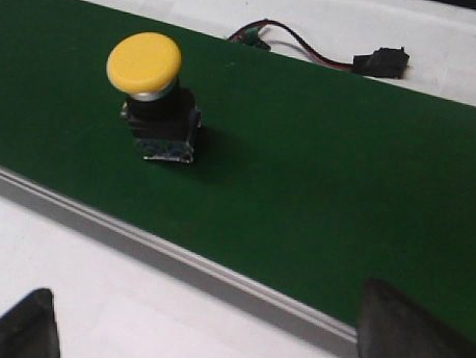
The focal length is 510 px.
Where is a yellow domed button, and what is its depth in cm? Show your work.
Location: (146, 61)
Edge pixels: (107, 63), (180, 63)
Span in pixels = 180 − 107 = 73 px
Physical span ≈ 3.5 cm
Distance = focal length × physical span ÷ span in pixels = 510 × 3.5 ÷ 73 = 24.5 cm
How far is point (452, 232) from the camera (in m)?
0.262
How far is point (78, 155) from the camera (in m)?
0.319
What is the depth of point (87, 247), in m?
0.367
